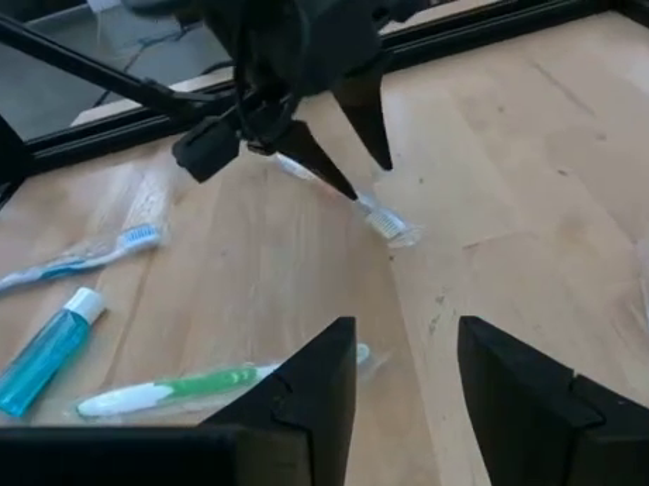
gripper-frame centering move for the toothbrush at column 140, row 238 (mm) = 197 left, 64 down
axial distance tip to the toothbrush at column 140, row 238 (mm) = 263
